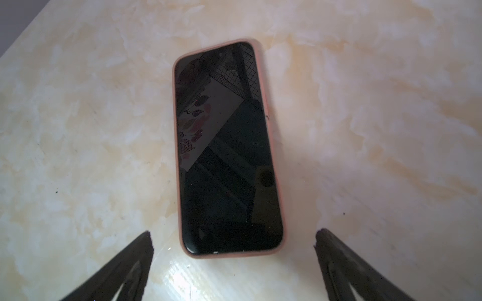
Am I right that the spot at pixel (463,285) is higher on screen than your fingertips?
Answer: No.
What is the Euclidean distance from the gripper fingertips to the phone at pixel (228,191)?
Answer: 3.2 centimetres, roughly.
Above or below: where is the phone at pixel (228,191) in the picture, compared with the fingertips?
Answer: In the picture, the phone at pixel (228,191) is above the fingertips.
